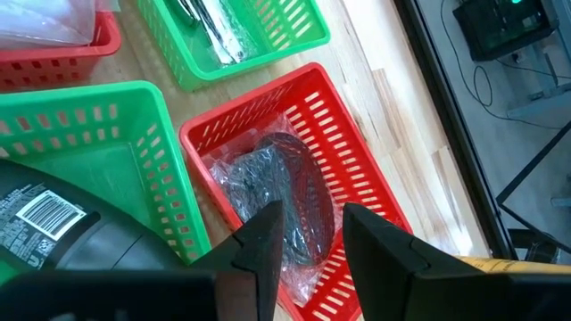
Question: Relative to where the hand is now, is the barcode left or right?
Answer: left

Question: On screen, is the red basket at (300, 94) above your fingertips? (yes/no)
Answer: yes

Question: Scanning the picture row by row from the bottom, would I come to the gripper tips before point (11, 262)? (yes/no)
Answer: no

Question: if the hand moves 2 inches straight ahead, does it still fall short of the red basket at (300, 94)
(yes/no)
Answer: yes

